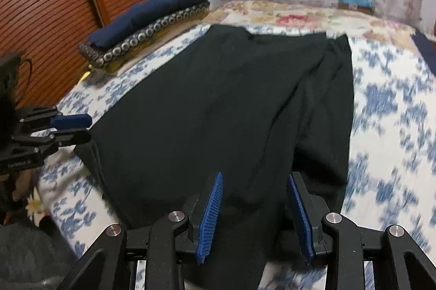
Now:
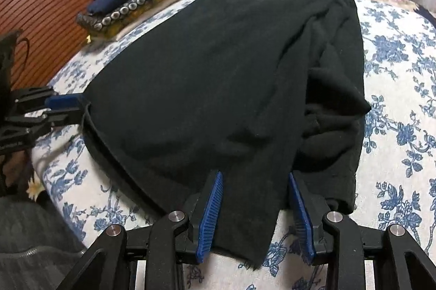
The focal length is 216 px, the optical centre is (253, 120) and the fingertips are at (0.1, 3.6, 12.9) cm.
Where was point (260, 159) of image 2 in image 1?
[250, 221]
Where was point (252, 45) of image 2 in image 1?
[247, 107]
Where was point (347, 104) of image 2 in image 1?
[329, 176]
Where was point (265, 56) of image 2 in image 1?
[259, 120]
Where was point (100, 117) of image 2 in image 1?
[106, 165]
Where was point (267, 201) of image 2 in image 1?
[256, 255]
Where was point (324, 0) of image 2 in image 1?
[319, 48]
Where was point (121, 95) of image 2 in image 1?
[125, 144]
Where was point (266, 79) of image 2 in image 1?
[259, 146]
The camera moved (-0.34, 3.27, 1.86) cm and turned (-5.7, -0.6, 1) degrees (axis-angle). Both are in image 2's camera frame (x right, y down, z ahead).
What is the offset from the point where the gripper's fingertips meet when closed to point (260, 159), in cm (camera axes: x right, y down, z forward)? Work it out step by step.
In image 1: (250, 221)
Lens distortion: too large to triangulate
Estimated depth ~ 12.5 cm
Right of the camera = (x - centre x) * depth / focal length = (260 - 253) * 12.5 / 216 = 0.4 cm
Down from the camera = (y - centre y) * depth / focal length = (159 - 120) * 12.5 / 216 = 2.3 cm
Offset = (right, down, depth) - fingertips = (0.4, 2.3, 12.5) - (0.1, 3.6, 12.9) = (0.3, -1.3, -0.4) cm
Would closing now pinch that exact spot? maybe
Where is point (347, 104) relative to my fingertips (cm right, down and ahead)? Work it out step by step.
In image 1: (329, 176)
Lens distortion: too large to triangulate
Estimated depth ~ 13.1 cm
Right of the camera ~ 6.1 cm
Down from the camera ~ -1.1 cm
Offset = (right, down, depth) - fingertips = (6.1, -1.1, 13.1) - (0.1, 3.6, 12.9) = (6.0, -4.7, 0.2) cm
Would closing now pinch that exact spot? no
